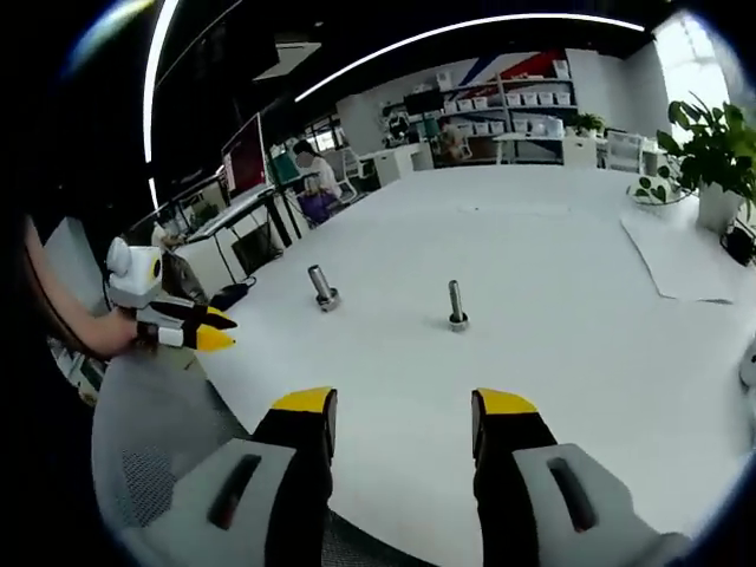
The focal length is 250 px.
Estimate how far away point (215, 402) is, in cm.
25.0
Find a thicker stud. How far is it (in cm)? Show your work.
Position in the image: (321, 287)
Endpoints: (312, 265), (333, 308)
Apparent size = √((333 - 312)² + (308 - 265)²) = 48 px
True size ≈ 6.9 cm
Depth = focal length × true size / apparent size = 250 × 6.9 / 48 = 35.9 cm
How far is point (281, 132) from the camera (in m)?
4.15
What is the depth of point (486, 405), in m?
0.09
